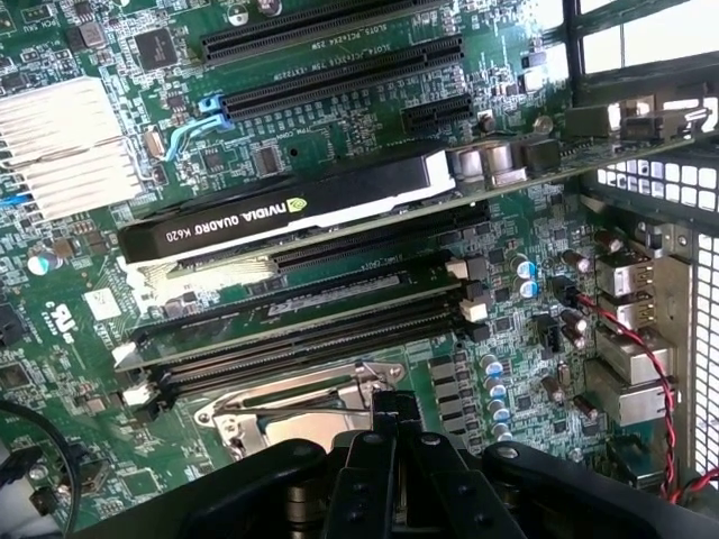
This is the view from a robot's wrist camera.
the spot at pixel x=181, y=195 depth (from camera):
17.8 cm
the finned heatsink at x=61, y=145 rearward offset from the black Nvidia graphics card at x=293, y=213:
4.8 cm
straight-line distance the black Nvidia graphics card at x=293, y=213 to the finned heatsink at x=61, y=145:
10.9 cm
